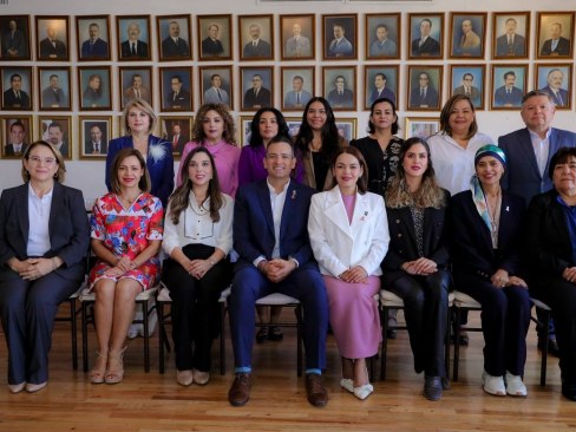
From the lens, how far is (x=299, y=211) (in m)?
3.41

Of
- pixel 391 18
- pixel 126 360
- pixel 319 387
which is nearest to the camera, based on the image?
pixel 319 387

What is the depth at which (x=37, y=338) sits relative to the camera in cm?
314

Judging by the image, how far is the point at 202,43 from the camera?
565 centimetres

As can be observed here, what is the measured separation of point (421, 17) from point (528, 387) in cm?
373

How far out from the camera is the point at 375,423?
2.71m

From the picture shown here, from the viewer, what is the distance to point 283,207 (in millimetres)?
3411

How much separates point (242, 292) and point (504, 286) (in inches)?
58.3

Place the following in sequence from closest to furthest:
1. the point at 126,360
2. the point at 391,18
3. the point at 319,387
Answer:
the point at 319,387, the point at 126,360, the point at 391,18

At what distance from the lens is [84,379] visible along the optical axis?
328 cm

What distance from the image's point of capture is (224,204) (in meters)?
3.52

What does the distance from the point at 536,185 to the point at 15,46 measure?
203 inches

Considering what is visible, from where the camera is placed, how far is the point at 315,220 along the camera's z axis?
335 cm

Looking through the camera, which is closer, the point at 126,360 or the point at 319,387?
the point at 319,387

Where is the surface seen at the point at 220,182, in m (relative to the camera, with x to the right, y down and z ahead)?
(-0.48, -0.24, 3.98)

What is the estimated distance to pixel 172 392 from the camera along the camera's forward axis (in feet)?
10.2

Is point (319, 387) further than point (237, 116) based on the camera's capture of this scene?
No

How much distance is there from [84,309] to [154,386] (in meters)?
0.65

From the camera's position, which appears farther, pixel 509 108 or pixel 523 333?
pixel 509 108

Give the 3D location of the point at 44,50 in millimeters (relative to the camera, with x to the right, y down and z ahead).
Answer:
(-2490, -1695, 5768)

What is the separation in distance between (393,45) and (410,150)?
257 cm

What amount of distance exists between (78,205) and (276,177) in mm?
1218

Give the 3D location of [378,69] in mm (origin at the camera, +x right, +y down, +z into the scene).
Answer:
(900, -1464, 5566)
